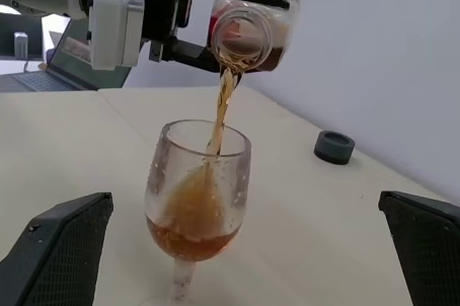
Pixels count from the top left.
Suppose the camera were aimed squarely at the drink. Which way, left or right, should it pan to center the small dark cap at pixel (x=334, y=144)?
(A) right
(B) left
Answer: A
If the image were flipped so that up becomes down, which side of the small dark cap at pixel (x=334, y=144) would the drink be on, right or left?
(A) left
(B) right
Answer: A
